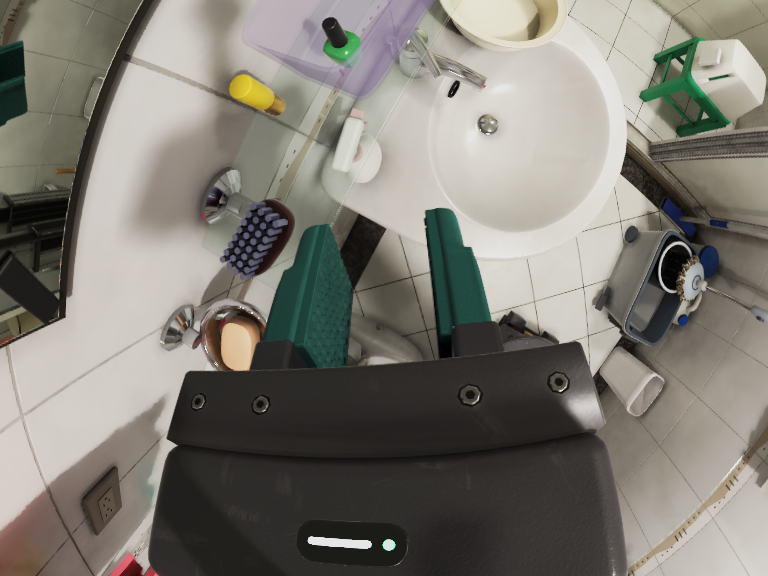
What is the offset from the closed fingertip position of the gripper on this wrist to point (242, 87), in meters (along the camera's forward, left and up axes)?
(0.075, 0.105, 0.135)

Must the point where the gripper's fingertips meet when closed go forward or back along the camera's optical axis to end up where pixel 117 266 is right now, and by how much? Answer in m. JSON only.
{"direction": "forward", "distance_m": 0.080}

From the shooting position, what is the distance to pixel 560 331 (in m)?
1.410

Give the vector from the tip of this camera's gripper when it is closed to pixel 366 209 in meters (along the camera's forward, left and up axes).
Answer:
(0.457, 0.031, 0.125)

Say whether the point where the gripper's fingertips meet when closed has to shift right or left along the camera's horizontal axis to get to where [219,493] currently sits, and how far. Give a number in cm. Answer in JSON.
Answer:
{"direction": "left", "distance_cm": 3.3}

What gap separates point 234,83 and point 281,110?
0.068 metres

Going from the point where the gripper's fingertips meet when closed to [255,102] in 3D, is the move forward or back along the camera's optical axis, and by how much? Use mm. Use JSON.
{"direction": "forward", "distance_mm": 96}

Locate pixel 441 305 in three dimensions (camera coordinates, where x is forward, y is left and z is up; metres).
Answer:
(0.085, -0.015, -0.004)

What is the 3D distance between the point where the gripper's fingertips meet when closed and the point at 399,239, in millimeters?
1266

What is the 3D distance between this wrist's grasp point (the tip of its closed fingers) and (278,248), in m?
0.185

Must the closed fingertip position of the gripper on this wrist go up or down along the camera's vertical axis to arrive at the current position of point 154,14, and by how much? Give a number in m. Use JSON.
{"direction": "up", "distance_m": 0.143}

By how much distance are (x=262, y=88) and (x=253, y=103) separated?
1.4 cm

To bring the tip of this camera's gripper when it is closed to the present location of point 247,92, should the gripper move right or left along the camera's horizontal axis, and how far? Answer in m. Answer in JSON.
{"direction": "left", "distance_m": 0.100}

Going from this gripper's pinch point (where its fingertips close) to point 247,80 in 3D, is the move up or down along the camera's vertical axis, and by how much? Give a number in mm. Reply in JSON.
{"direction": "up", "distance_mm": 140}

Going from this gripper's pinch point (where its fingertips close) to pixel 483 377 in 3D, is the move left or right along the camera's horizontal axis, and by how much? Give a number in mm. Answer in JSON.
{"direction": "right", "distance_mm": 19}

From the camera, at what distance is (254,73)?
248mm

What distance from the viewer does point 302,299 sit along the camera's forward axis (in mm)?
96

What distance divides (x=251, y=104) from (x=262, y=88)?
1.6cm

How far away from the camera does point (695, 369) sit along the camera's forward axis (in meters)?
0.952

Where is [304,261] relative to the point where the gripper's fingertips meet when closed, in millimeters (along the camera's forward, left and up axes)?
(-25, 26, -4)
